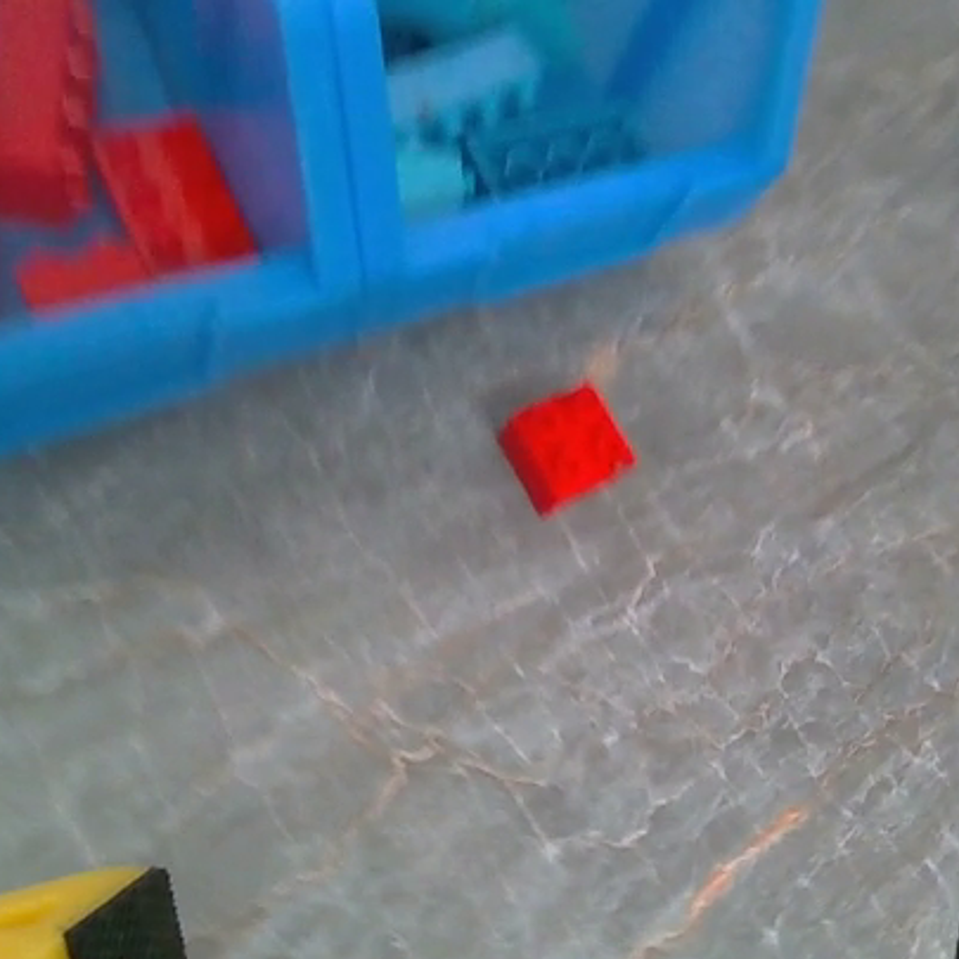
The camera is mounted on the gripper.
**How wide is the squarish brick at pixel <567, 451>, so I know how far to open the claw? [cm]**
4 centimeters

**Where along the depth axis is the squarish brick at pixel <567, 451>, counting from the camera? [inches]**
12 inches

